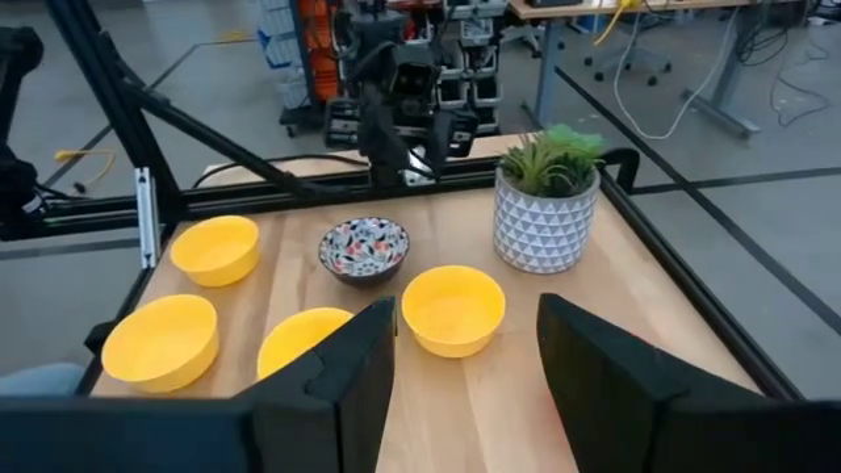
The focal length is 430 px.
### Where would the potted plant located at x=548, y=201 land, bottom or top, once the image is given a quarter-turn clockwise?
bottom

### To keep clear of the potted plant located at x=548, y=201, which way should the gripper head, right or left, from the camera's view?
left

